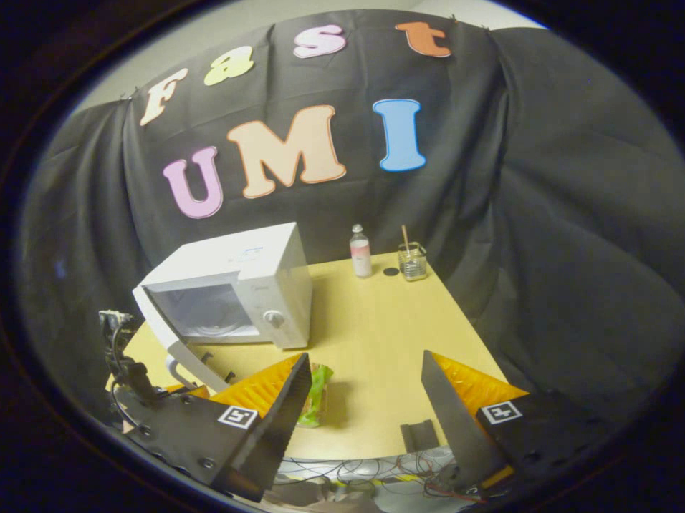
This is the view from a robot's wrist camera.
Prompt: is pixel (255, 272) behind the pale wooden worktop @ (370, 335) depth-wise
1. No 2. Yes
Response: 1.

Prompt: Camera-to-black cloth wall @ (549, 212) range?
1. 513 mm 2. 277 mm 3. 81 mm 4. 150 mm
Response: 1.

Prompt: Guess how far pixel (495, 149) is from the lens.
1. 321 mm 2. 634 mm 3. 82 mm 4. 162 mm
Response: 2.

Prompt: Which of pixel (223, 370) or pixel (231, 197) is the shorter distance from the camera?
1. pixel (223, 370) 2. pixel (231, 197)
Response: 1.

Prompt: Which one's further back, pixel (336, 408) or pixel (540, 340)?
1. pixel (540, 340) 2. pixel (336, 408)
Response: 1.

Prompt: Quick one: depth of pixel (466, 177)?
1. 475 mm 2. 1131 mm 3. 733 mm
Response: 3.

